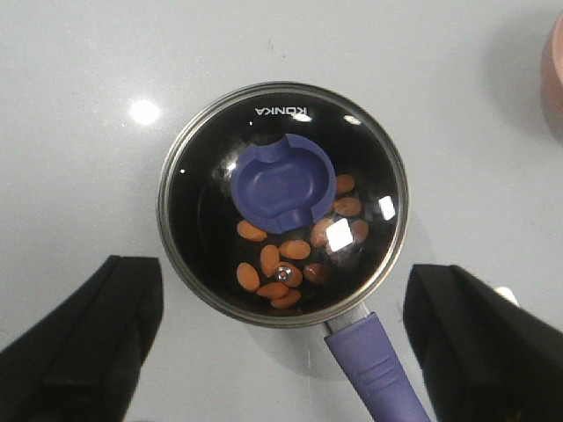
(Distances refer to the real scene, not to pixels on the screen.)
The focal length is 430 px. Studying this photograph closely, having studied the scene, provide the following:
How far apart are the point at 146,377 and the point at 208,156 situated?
0.194 metres

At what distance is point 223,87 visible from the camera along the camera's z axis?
410mm

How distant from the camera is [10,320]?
14.55 inches

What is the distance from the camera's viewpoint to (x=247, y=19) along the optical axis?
0.424 meters

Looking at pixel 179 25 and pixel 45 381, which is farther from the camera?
pixel 179 25

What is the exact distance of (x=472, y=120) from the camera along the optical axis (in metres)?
0.396

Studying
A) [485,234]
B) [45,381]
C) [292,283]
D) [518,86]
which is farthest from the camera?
[518,86]

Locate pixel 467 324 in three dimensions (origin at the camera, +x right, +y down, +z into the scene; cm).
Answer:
(3.7, 2.7, 8.7)

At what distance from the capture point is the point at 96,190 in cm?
39.1

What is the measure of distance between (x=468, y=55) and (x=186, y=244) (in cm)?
31.3

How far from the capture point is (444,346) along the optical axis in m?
0.085

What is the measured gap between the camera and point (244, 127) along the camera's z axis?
0.305m

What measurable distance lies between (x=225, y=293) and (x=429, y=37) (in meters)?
0.307

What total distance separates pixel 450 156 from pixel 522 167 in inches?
2.45

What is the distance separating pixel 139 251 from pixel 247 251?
0.447 feet

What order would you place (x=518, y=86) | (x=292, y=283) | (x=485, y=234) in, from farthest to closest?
(x=518, y=86) → (x=485, y=234) → (x=292, y=283)

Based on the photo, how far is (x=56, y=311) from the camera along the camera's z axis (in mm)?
84

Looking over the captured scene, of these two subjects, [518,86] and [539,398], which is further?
[518,86]

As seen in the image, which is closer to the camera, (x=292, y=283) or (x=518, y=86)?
(x=292, y=283)

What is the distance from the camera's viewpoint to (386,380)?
10.54 inches

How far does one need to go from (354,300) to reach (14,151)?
1.097ft

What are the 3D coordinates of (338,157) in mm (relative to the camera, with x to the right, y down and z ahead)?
(39, -23, 301)

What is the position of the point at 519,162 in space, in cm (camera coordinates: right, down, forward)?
(21.1, -2.6, 38.8)
